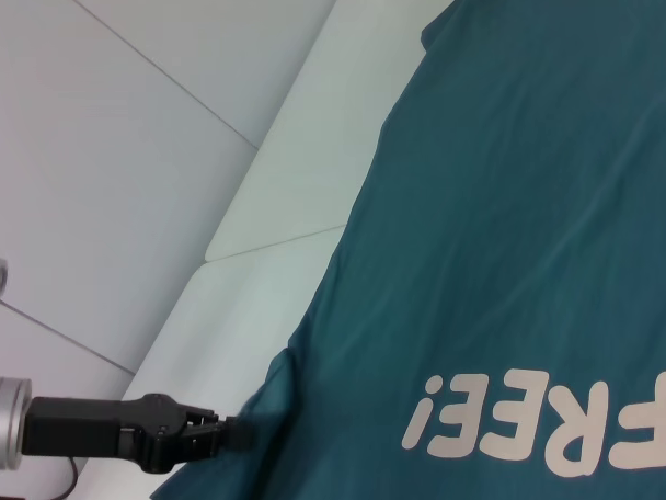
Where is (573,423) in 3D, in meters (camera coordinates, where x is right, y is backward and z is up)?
(0.123, -0.339, -0.089)

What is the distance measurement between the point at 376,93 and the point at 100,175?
375 millimetres

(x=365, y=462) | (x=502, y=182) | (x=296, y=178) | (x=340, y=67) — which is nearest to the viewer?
(x=365, y=462)

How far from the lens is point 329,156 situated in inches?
30.91

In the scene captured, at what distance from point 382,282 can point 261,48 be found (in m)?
0.626

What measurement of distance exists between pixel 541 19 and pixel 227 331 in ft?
1.439

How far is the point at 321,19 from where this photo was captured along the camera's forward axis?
1.118 metres

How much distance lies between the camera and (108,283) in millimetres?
876

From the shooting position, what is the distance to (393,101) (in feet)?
2.412

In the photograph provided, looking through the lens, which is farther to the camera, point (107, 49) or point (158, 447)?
point (107, 49)

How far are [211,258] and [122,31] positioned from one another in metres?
0.332

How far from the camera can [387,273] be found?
54.5 cm

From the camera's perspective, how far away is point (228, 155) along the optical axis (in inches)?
38.97

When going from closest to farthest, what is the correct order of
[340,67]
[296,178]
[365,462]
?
[365,462], [296,178], [340,67]

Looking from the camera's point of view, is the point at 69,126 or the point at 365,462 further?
the point at 69,126

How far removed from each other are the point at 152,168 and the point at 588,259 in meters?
0.671

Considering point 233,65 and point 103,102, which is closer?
point 103,102

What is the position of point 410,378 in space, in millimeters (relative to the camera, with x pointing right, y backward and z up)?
(53, -452, -88)

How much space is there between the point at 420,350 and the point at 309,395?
11.1cm

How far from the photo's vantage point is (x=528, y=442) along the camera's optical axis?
0.353 metres

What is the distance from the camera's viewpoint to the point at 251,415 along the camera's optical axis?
533 millimetres

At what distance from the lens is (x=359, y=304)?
21.65 inches

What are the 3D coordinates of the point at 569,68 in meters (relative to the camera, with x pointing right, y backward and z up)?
(0.184, -0.519, 0.141)
